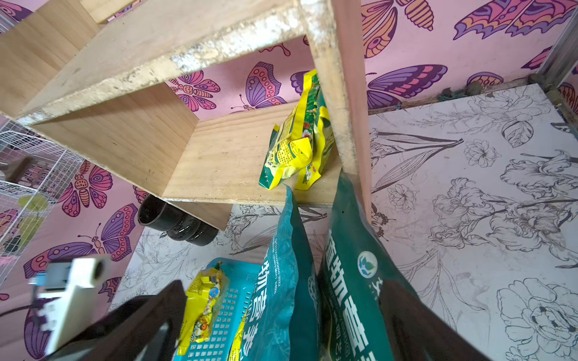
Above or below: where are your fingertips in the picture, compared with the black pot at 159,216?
The fingertips appear below the black pot at 159,216 in the picture.

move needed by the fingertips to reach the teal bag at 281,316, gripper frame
Looks like 0.3 cm to the left, 8.5 cm down and 4.0 cm forward.

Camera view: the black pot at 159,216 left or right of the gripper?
I'm going with left.

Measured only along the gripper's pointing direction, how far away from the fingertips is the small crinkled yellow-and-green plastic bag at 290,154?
Around 15.3 cm to go.

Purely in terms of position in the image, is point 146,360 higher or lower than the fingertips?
Point 146,360 is lower in the image.

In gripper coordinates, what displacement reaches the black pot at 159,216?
The TCP reaches the black pot at 159,216 after a tool-frame translation of 27.3 cm to the left, 18.1 cm down and 29.5 cm forward.

